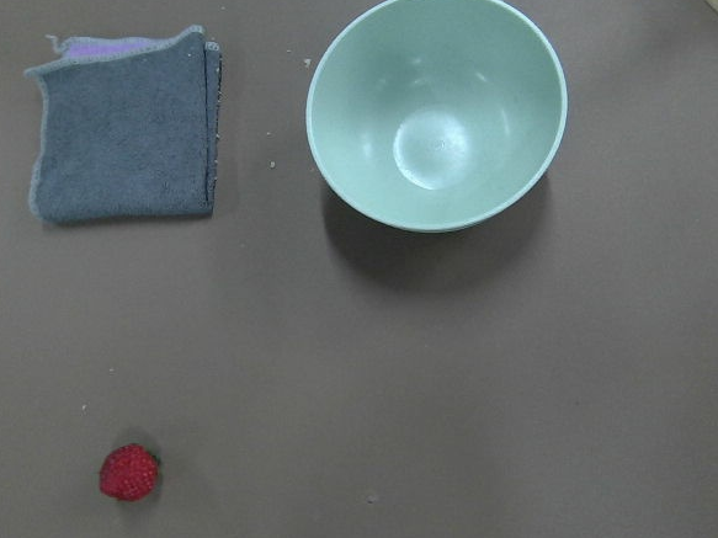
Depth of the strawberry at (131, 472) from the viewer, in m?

0.322 m.

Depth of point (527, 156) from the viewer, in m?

0.303 m.

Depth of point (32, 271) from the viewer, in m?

0.386 m.

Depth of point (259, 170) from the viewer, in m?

0.370 m.

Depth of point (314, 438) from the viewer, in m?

0.332 m.

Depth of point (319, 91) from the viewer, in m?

0.313 m.

